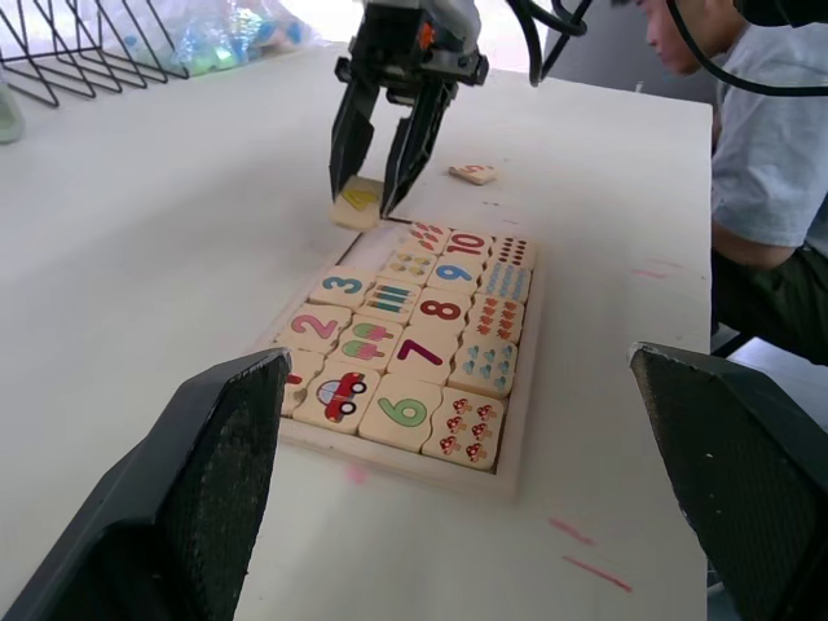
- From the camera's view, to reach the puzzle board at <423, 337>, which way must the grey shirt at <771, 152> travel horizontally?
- Left
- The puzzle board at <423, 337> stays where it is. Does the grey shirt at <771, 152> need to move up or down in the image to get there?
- Down
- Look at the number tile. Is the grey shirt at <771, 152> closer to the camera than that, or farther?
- Farther
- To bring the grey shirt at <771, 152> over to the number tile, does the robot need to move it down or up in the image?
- Down
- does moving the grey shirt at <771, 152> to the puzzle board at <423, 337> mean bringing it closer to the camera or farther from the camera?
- Closer
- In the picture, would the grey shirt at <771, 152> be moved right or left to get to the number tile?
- Left
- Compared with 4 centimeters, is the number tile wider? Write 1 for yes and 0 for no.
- 0
